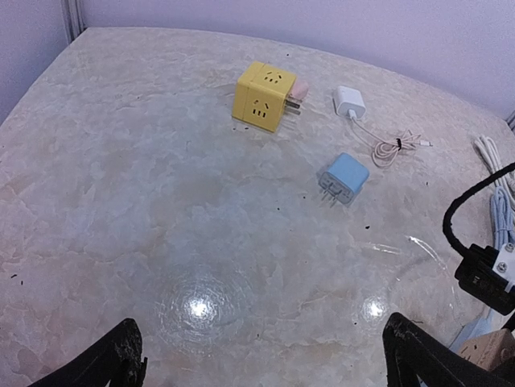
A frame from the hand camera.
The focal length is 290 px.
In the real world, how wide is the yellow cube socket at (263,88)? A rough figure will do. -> 2 in
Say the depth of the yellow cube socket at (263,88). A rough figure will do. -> 12 in
